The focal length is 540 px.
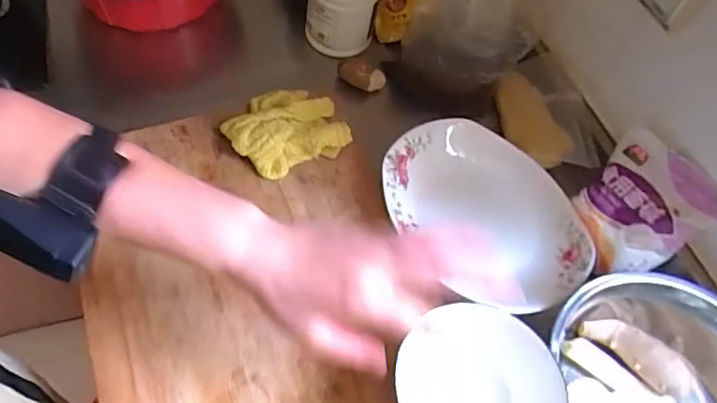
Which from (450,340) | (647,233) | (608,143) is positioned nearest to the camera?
(450,340)

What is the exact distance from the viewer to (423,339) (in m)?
0.44

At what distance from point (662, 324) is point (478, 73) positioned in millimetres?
347

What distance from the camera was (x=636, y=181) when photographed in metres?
0.57

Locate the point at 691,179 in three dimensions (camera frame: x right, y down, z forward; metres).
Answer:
(0.314, -0.022, 0.558)

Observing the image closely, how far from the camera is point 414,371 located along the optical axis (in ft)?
1.45

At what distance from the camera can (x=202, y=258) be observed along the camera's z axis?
1.123 ft

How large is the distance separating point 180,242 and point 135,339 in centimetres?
19.7

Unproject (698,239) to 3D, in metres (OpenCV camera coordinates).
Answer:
(0.311, 0.034, 0.543)

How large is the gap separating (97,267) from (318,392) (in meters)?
0.24

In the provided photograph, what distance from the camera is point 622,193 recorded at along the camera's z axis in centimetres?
57.1

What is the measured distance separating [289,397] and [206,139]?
0.968 feet

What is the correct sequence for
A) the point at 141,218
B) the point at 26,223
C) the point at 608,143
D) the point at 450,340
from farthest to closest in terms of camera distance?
the point at 608,143 > the point at 450,340 > the point at 141,218 > the point at 26,223

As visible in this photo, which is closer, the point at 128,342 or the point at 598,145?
the point at 128,342

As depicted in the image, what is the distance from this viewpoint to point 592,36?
0.70 meters

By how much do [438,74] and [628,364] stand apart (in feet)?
1.20

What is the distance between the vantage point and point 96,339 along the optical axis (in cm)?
46.6

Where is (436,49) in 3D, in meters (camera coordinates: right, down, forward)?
(0.089, -0.179, 0.648)

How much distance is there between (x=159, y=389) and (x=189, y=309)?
0.07 meters

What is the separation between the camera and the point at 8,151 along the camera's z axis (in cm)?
30.8

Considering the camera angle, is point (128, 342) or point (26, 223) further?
point (128, 342)

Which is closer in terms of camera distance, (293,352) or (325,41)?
(293,352)

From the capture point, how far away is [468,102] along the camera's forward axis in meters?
0.69
